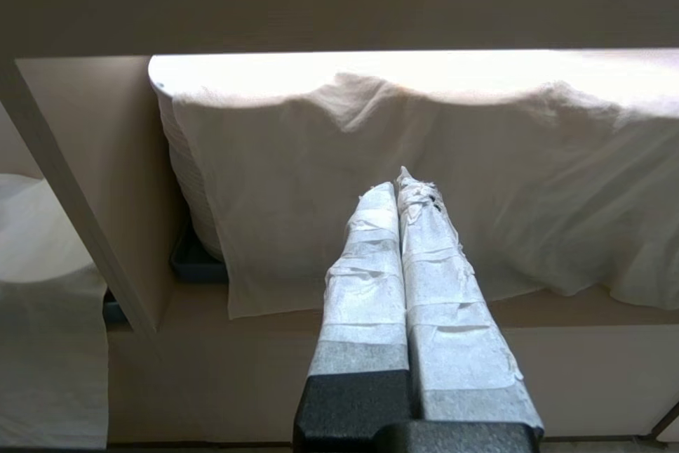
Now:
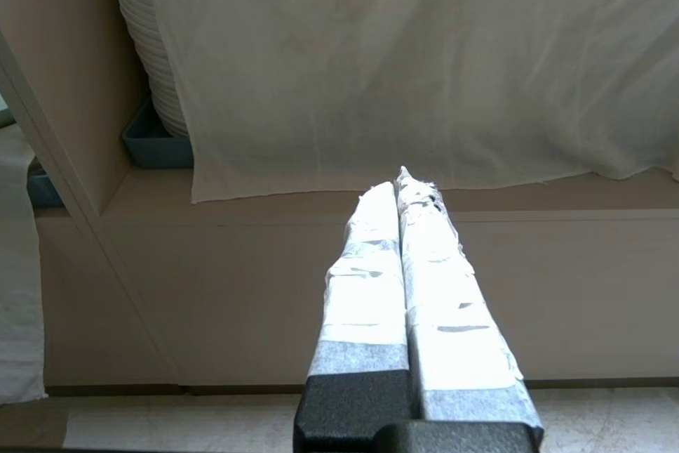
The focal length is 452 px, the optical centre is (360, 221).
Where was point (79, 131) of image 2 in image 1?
[144, 272]
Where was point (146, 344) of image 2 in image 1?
[186, 414]
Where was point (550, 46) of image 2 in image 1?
[509, 204]
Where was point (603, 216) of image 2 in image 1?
[552, 330]
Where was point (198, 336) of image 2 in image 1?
[228, 408]
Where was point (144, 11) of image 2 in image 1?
[193, 178]
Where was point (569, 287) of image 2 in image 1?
[530, 375]
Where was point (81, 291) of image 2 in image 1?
[137, 379]
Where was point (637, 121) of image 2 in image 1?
[580, 252]
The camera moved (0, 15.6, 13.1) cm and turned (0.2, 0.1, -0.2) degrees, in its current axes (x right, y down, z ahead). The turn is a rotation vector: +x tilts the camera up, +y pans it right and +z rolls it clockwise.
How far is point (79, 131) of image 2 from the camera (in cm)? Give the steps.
Match in image 1: (144, 272)
Lens distortion: small
Without the rotation = (144, 272) rotated by (-0.2, -0.1, 0.2) degrees = (143, 273)
Disparity in y = 273 - 131 = 142 px
Pixels from centre = 273 - 221 = 52 px
Depth = (focal length * move down - pixels from centre * move ahead) / disparity = (452 * 15.6 - 52 * 13.1) / 142 = (7051.2 - 681.2) / 142 = 6370 / 142 = 44.9 cm
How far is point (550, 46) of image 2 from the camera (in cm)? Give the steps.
Match in image 1: (509, 204)
Lens distortion: small
Without the rotation = (509, 204) rotated by (-0.2, -0.1, 0.2) degrees = (508, 206)
Disparity in y = 206 - 46 = 160 px
Pixels from centre = 206 - 221 = -15 px
Depth = (focal length * move down - pixels from centre * move ahead) / disparity = (452 * 15.6 - (-15) * 13.1) / 160 = (7051.2 - (-196.5)) / 160 = 7247.7 / 160 = 45.3 cm
